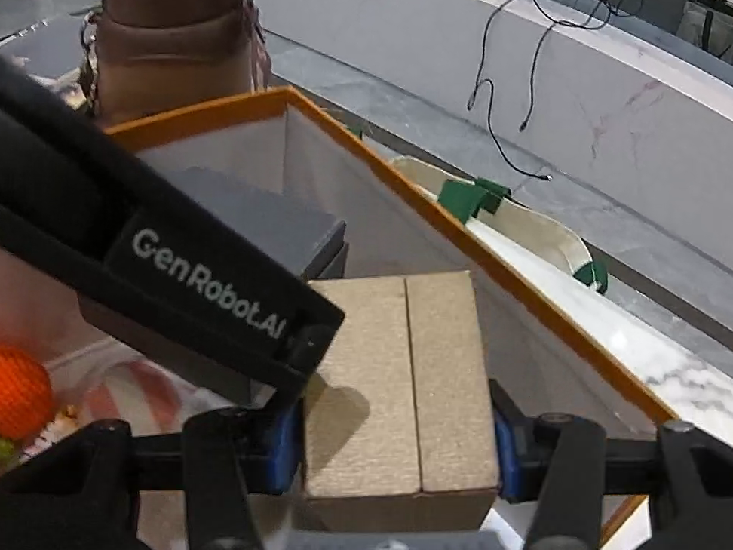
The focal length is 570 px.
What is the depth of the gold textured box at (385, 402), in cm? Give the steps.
True span ≈ 3.8 cm
Endpoints: (304, 405), (488, 400)
Span in the image = √((488 − 304)² + (405 − 400)²) = 184 px
Depth = focal length × true span ÷ span in the image = 570 × 3.8 ÷ 184 = 11.8 cm
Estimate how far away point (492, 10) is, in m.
1.157
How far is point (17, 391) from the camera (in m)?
0.191
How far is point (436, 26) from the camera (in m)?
1.257
